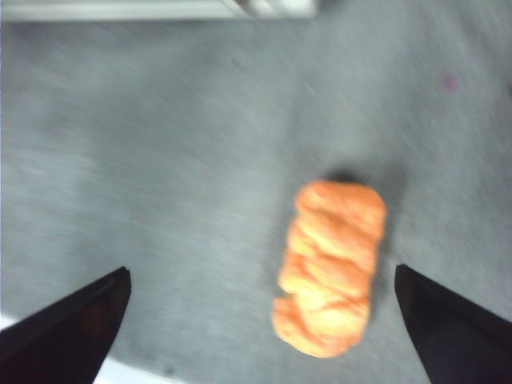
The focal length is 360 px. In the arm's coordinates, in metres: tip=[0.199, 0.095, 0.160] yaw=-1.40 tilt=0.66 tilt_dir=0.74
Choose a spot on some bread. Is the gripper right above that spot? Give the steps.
Bread: pixel (330, 268)
Where the gripper would land: (328, 267)
Gap right in the image: about 0.001 m
Gap up in the image: about 0.000 m
Image right, in the arm's axes = (cos(yaw), sin(yaw)) = (cos(-1.40), sin(-1.40)) = (0.170, -0.985)
Image up, in the arm's axes = (-sin(yaw), cos(yaw)) = (0.985, 0.170)
Move = gap right * image right + gap up * image up = 0.001 * (0.170, -0.985) + 0.000 * (0.985, 0.170) = (0.000, -0.001) m
Target = tip + move = (0.199, 0.095) + (0.000, -0.001) = (0.199, 0.094) m
Distance to move = sqrt(0.000^2 + (-0.001)^2) = 0.001 m
Lined up (within 0.02 m)? 0.001 < 0.02, so yes
